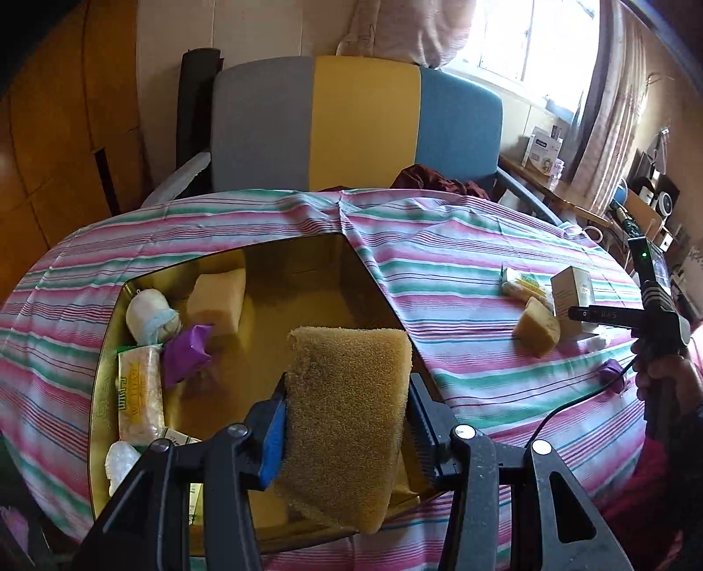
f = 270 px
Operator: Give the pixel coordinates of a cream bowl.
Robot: Cream bowl not visible
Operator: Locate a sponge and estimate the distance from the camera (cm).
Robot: (346, 417), 9.2 cm
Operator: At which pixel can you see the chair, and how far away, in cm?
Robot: (356, 122), 77.0 cm
